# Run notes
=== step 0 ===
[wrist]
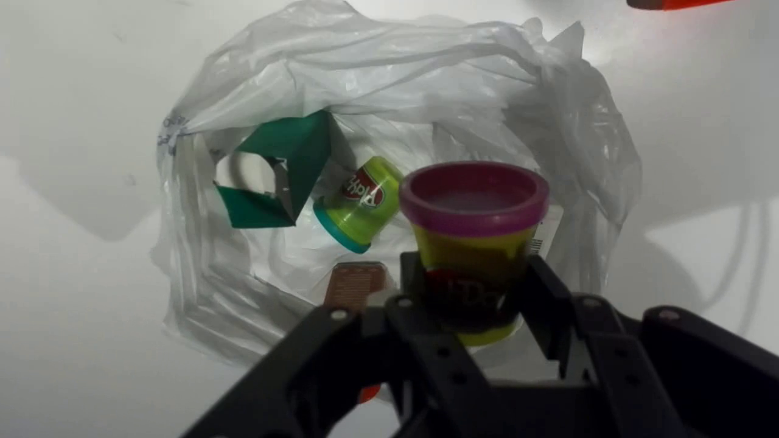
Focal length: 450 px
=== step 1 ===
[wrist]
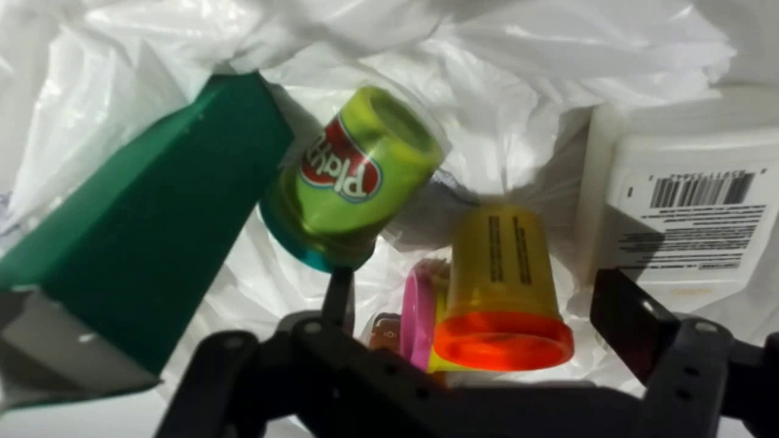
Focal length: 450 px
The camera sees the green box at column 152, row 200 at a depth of 115mm.
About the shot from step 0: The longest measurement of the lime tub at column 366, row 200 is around 64mm.
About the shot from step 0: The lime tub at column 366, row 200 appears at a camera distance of 296mm.
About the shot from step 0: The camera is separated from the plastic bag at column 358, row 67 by 254mm.
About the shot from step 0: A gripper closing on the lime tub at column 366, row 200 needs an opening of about 40mm.
